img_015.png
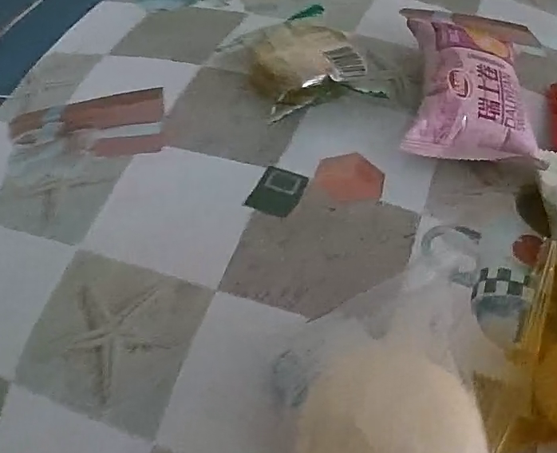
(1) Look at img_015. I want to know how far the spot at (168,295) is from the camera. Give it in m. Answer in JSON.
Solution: {"estimate_m": 0.183}
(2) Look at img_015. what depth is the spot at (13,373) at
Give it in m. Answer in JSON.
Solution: {"estimate_m": 0.167}
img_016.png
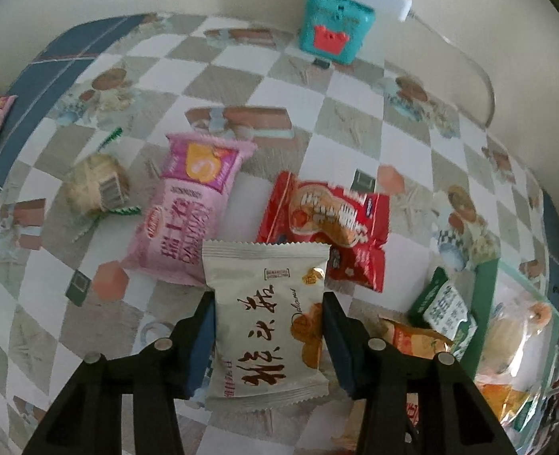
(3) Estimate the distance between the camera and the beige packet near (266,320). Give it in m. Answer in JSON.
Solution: {"estimate_m": 0.108}
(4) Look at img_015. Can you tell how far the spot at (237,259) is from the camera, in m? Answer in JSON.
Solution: {"estimate_m": 0.191}
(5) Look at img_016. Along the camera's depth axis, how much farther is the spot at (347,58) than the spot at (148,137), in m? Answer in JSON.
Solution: {"estimate_m": 0.066}
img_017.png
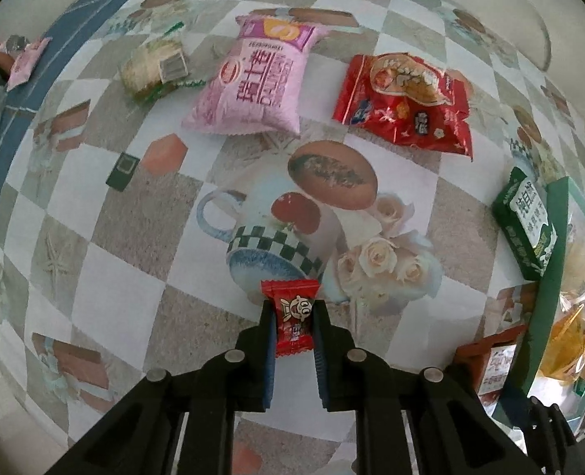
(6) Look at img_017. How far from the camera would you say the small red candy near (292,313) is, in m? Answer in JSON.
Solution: {"estimate_m": 0.113}
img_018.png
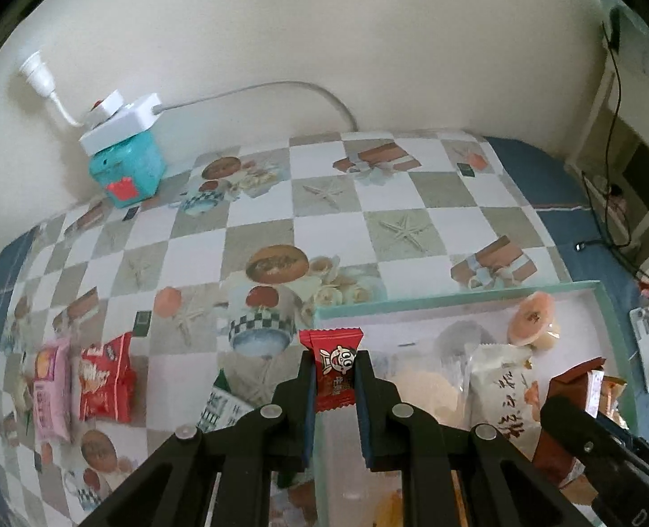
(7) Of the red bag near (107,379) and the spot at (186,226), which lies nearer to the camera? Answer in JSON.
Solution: {"estimate": "red bag near (107,379)"}
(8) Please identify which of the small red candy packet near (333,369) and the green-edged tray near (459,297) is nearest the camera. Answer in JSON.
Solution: {"estimate": "small red candy packet"}
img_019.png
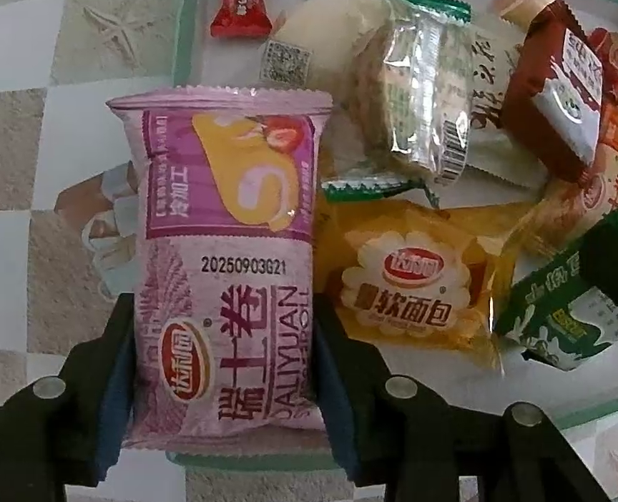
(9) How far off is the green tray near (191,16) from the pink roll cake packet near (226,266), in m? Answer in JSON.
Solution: {"estimate_m": 0.124}
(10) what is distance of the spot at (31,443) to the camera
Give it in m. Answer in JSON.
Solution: {"estimate_m": 0.058}
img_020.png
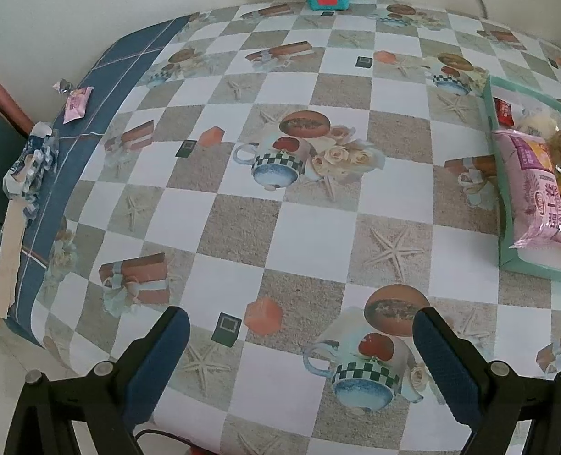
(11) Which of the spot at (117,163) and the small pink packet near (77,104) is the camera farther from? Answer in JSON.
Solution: {"estimate": "small pink packet near (77,104)"}
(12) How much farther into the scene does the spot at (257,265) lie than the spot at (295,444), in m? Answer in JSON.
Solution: {"estimate_m": 0.067}
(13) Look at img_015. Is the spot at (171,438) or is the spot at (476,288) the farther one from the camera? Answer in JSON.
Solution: {"estimate": "spot at (476,288)"}
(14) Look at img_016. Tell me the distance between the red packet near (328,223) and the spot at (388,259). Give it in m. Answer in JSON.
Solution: {"estimate_m": 0.072}
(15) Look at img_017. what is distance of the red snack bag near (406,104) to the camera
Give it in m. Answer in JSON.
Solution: {"estimate_m": 0.125}
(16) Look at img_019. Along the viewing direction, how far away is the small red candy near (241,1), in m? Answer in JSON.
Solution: {"estimate_m": 0.169}
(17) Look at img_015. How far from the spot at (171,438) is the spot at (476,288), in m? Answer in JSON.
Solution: {"estimate_m": 0.128}
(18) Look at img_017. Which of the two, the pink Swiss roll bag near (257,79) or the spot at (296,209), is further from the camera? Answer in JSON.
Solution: {"estimate": "spot at (296,209)"}
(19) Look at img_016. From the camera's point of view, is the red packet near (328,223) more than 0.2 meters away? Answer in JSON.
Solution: {"estimate": false}
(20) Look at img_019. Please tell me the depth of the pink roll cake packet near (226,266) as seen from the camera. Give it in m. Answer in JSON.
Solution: {"estimate_m": 0.093}
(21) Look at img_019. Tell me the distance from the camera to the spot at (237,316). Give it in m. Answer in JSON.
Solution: {"estimate_m": 0.093}
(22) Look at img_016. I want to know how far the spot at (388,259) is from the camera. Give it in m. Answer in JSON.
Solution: {"estimate_m": 0.179}
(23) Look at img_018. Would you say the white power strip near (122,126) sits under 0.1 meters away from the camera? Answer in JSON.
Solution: {"estimate": false}
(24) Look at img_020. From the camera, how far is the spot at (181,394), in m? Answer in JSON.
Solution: {"estimate_m": 0.194}
